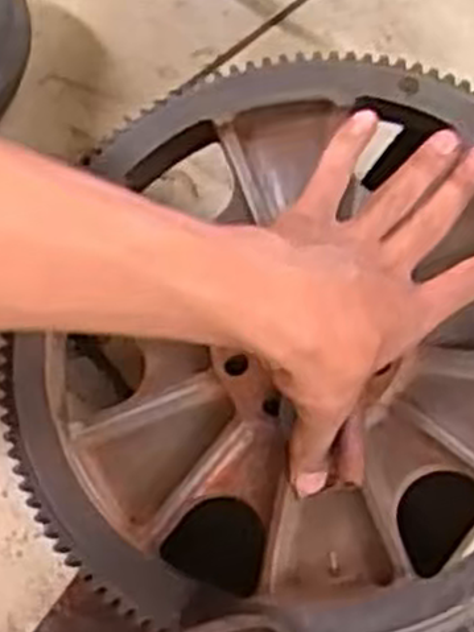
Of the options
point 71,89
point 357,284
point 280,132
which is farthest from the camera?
point 71,89

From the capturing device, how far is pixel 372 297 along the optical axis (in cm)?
43.5

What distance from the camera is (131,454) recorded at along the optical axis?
52.8 cm

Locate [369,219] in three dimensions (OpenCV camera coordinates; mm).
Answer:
(63, -45, 489)

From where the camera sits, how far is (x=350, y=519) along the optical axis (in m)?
0.49

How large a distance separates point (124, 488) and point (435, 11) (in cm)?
37.6

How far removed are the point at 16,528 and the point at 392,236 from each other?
0.29 metres

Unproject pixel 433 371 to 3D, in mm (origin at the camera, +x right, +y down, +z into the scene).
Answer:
(98, 28, 507)

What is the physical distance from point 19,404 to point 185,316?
0.18 m

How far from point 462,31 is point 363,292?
12.37 inches

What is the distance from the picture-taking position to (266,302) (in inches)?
14.98

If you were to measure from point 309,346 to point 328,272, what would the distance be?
0.04 m

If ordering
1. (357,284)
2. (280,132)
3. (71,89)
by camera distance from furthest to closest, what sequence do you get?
(71,89), (280,132), (357,284)

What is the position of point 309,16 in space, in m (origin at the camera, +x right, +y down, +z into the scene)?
(0.048, -0.194, 0.687)

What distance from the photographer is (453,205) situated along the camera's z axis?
1.662 feet

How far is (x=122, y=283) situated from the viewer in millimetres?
347

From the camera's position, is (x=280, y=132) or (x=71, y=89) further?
(x=71, y=89)

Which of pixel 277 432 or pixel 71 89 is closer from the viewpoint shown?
pixel 277 432

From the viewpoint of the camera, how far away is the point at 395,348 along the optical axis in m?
0.45

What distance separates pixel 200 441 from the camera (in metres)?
0.53

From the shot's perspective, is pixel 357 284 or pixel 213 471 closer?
pixel 357 284

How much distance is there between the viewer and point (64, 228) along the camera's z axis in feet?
1.09

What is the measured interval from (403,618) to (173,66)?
38.4 cm
